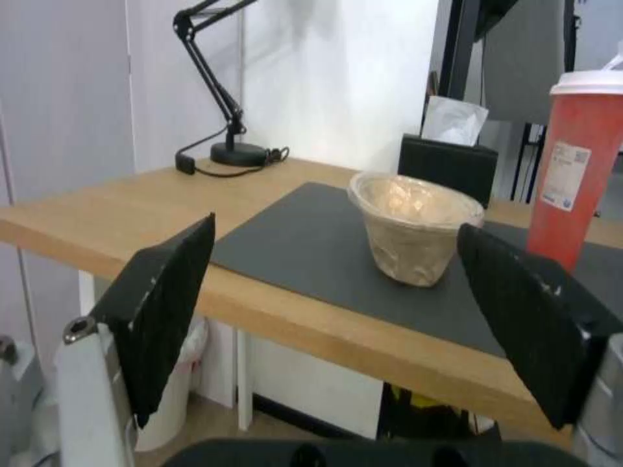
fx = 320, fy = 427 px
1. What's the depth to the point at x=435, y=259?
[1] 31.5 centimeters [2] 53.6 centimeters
1
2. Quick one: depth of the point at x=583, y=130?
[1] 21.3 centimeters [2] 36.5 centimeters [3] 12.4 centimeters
2
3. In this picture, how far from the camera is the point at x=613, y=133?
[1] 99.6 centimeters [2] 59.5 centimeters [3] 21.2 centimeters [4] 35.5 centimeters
4
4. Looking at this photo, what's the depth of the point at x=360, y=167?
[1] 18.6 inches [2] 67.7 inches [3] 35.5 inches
3
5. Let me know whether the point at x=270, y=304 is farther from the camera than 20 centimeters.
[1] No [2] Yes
2
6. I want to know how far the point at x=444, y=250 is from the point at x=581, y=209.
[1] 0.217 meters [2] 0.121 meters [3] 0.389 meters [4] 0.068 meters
1
